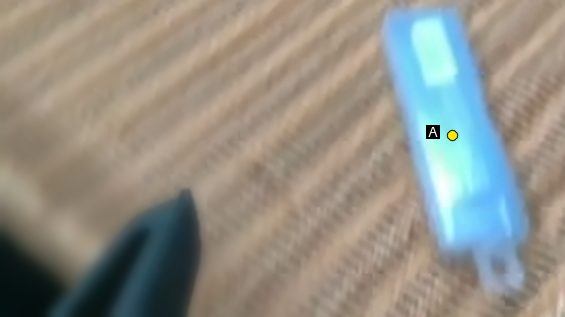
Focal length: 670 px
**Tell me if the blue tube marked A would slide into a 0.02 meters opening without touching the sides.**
No.

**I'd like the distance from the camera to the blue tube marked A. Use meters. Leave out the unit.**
0.271

